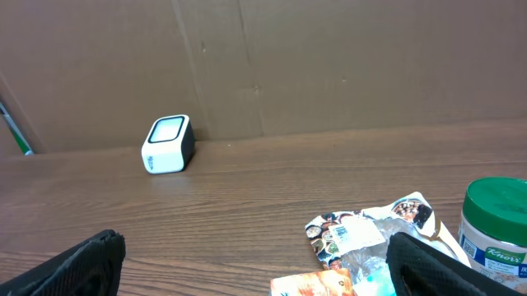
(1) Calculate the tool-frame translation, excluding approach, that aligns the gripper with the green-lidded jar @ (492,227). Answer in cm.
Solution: 19.2 cm to the right, 8.1 cm down
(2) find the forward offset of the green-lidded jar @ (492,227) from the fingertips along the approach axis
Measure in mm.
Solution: 102 mm
